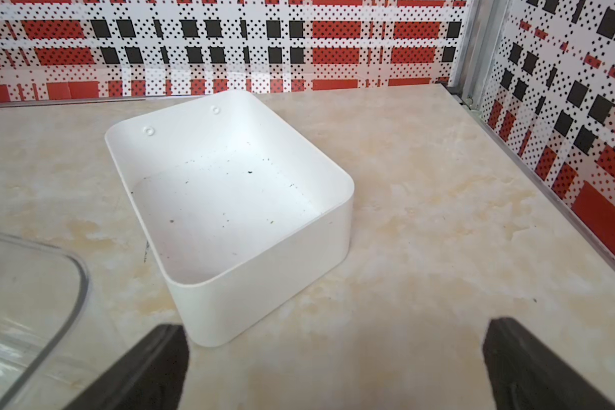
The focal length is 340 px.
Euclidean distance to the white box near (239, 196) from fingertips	22.3 centimetres
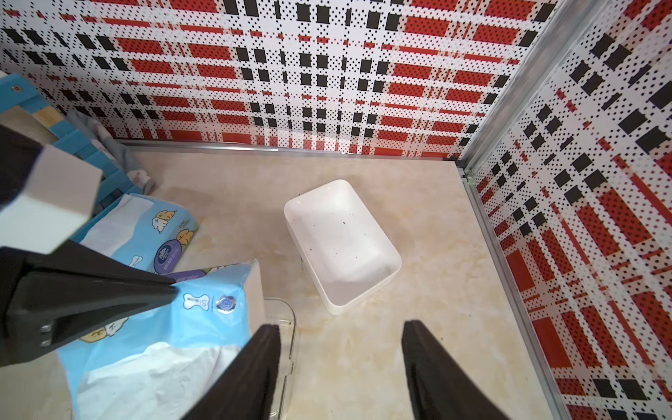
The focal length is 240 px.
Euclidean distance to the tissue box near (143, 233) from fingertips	38.1 centimetres
